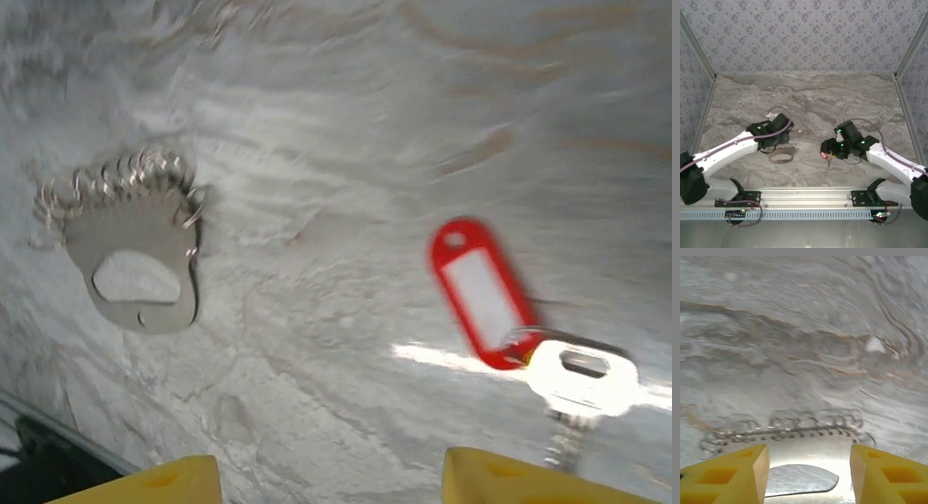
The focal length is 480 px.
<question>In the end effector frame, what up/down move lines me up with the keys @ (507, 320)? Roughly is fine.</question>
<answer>up: 3 millimetres</answer>
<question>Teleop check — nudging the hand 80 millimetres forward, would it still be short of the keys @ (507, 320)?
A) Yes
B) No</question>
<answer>B</answer>
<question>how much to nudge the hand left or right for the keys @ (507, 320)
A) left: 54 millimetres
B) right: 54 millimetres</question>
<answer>B</answer>
